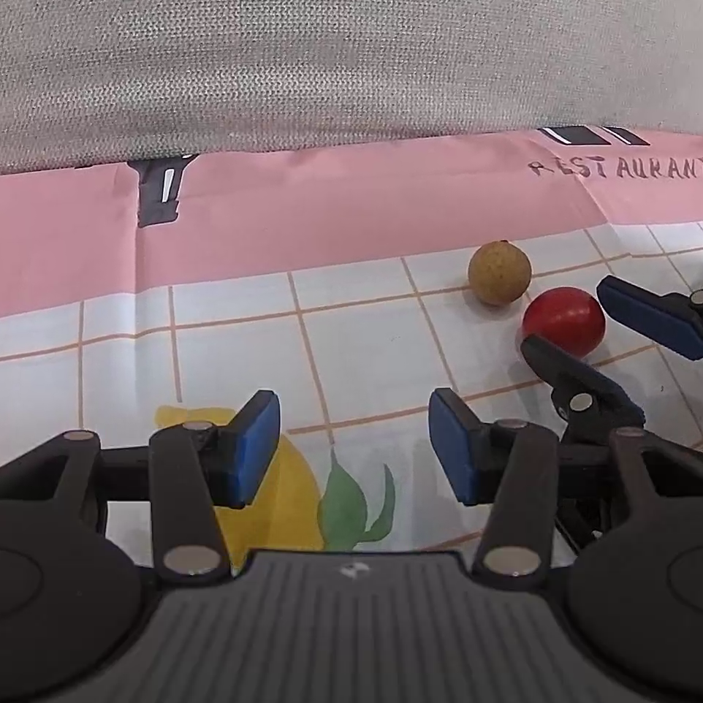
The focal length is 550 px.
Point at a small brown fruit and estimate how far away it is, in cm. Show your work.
Position in the image: (498, 267)
Edge pixels: (471, 287), (528, 258)
Apparent size = sqrt((528 - 471)^2 + (287 - 258)^2) = 64 px
Actual size ≈ 2.6 cm
Depth = focal length * actual size / apparent size = 550 * 2.6 / 64 = 22.3 cm
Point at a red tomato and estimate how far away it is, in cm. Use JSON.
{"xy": [568, 316], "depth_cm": 19.0}
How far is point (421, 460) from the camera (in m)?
0.17
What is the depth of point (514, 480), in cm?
8.2
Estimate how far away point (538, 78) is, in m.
0.32
